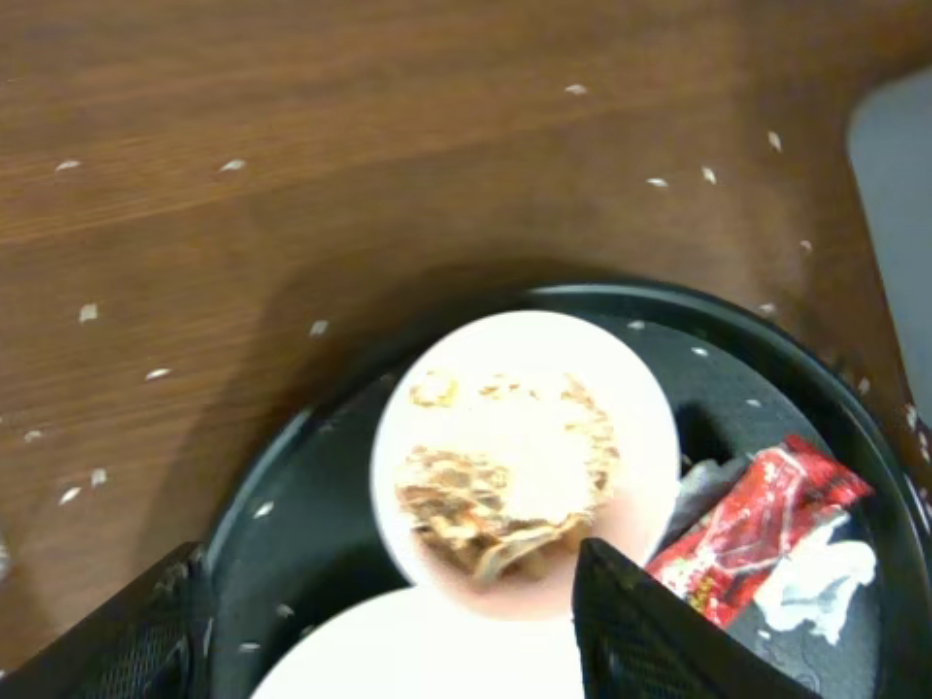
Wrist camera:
**Question:** need to line the fingers up with the red-and-white wrapper, which way, left or right?
**Answer:** right

**Question:** From this vantage point, how far off is the red-and-white wrapper, in inches?
**Answer:** 10.8

